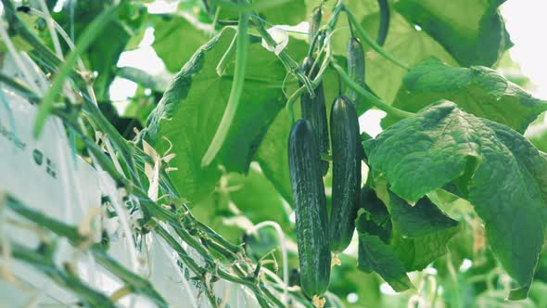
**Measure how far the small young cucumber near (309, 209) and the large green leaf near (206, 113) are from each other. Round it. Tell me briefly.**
Looks like 25 cm.

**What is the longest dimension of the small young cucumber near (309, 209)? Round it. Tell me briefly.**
Somewhere around 17 cm.

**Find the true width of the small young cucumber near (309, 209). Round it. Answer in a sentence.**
It's about 3 cm across.

